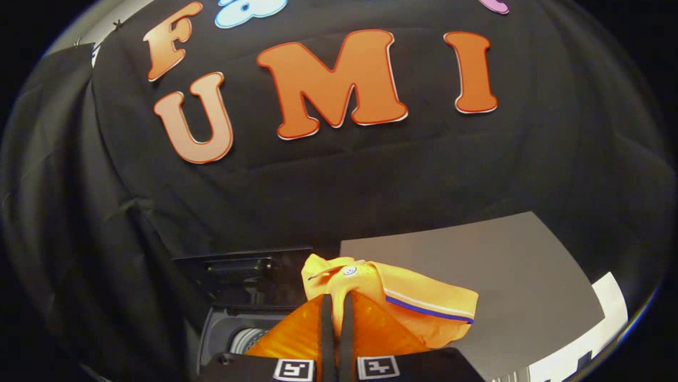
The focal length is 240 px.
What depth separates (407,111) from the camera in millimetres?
623

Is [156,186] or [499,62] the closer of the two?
[499,62]

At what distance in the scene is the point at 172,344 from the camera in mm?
646

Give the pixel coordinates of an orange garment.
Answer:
(424,301)

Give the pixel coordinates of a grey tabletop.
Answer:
(503, 272)

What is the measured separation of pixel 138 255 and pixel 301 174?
31.34 inches

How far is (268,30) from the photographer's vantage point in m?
0.519

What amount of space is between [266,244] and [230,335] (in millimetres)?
438

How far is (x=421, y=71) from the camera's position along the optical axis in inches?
22.17

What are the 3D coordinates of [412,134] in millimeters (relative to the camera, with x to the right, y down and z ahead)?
(216, -191, 654)

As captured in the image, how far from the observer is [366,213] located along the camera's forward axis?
78.2cm

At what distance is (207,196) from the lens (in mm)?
791

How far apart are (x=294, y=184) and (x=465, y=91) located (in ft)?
2.089

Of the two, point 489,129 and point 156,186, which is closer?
point 489,129

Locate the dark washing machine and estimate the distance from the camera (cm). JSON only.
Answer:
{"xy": [223, 333], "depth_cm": 48.6}

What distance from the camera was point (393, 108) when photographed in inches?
24.40

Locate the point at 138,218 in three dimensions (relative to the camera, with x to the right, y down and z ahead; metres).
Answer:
(-0.823, 0.115, 0.698)

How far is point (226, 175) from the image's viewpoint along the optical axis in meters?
0.744

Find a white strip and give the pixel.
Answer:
[581, 347]

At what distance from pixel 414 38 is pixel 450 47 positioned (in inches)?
4.49

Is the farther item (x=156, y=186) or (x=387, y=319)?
(x=156, y=186)
